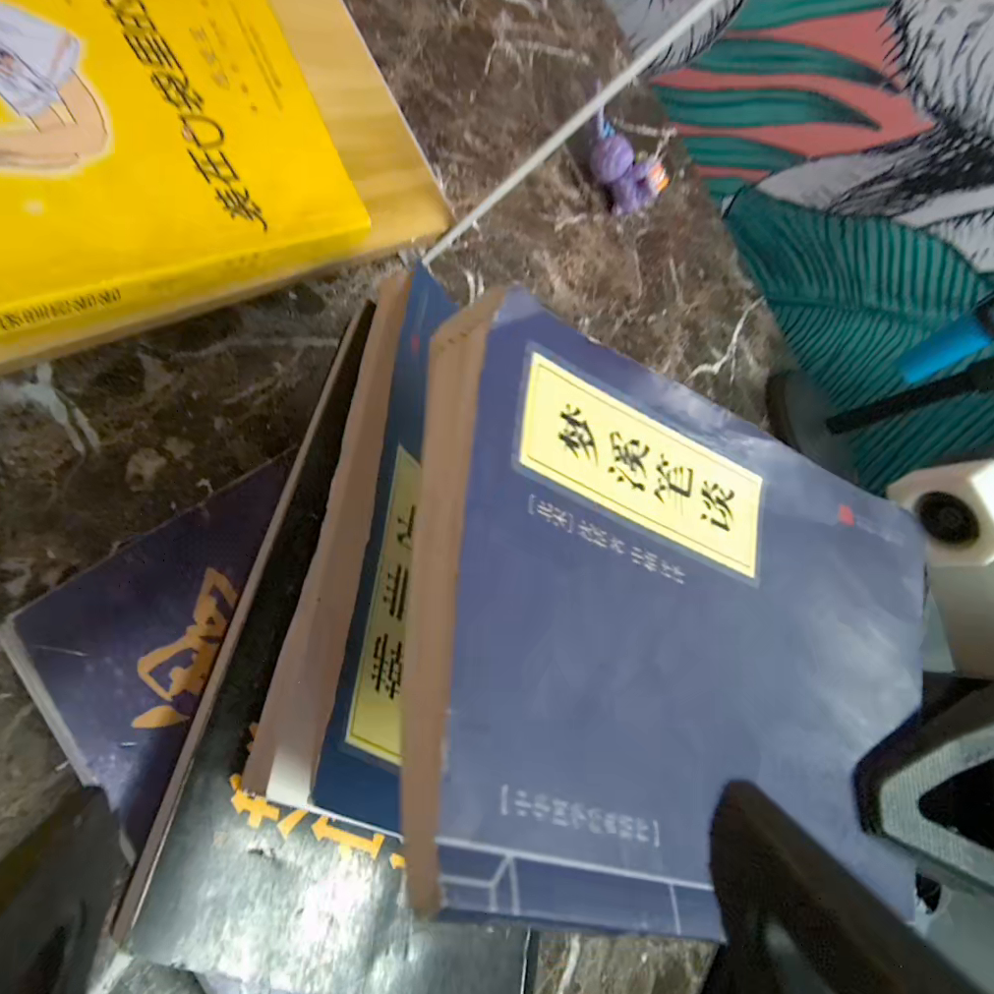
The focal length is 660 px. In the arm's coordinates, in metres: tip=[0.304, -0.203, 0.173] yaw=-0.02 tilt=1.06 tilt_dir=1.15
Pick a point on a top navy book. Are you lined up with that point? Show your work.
Top navy book: at (659, 646)
Spot straight below the gripper: (169, 809)
Gap right in the image ≈ 0.087 m
Gap up in the image ≈ 0.035 m
Image right, in the arm's axes = (cos(yaw), sin(yaw)) = (cos(-0.02), sin(-0.02)) = (1.000, -0.020)
Image up, in the arm's axes = (-sin(yaw), cos(yaw)) = (0.020, 1.000)
Move = gap right * image right + gap up * image up = 0.087 * (1.000, -0.020) + 0.035 * (0.020, 1.000) = (0.088, 0.033) m
New position = tip + move = (0.304, -0.203) + (0.088, 0.033) = (0.392, -0.170) m
Distance to move = sqrt(0.088^2 + 0.033^2) = 0.094 m
Lined up (within 0.02 m)? 0.094 >= 0.02, so no
